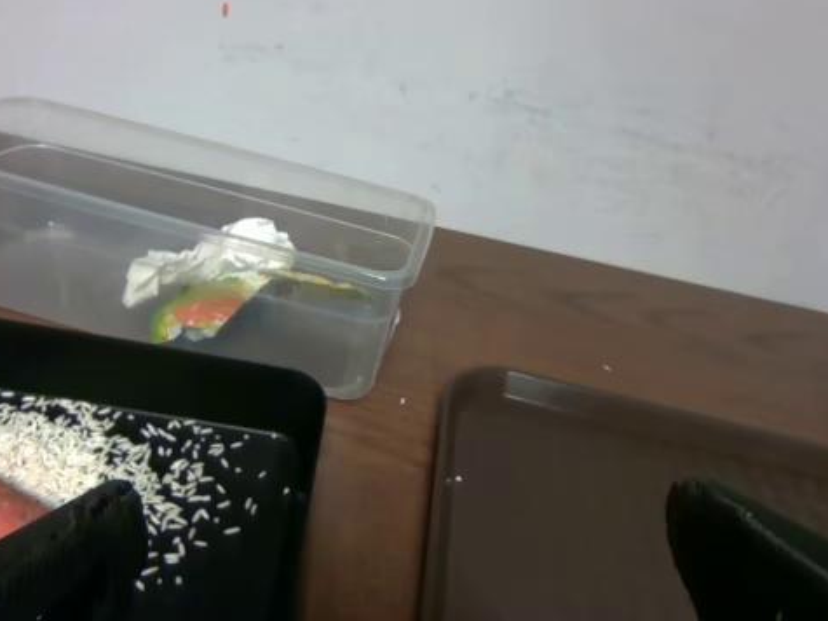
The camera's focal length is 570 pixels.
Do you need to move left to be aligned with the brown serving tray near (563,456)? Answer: no
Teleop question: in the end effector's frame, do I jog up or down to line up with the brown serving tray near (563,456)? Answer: For pointing at the brown serving tray near (563,456), the required vertical shift in gripper coordinates is down.
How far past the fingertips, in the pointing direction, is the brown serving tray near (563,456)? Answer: The brown serving tray near (563,456) is 206 mm ahead.
